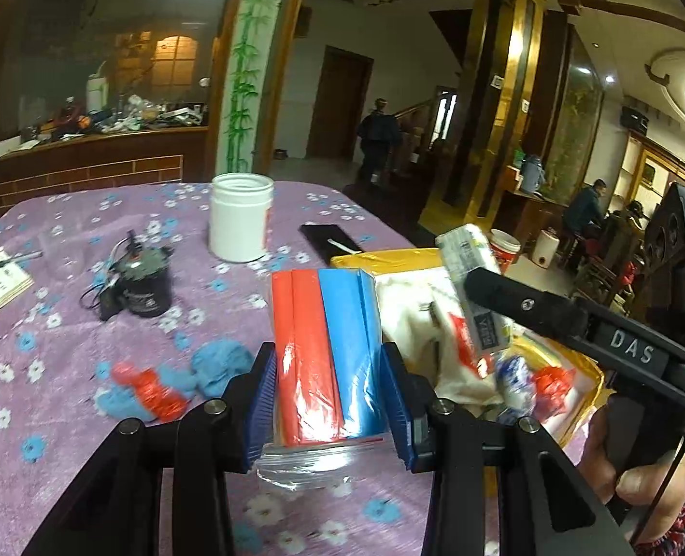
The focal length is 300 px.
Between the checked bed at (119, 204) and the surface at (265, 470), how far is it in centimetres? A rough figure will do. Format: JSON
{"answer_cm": null}

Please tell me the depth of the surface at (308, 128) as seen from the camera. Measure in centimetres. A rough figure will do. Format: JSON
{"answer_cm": 446}

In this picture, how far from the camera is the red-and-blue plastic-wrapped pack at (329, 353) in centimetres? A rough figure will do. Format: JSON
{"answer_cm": 11}

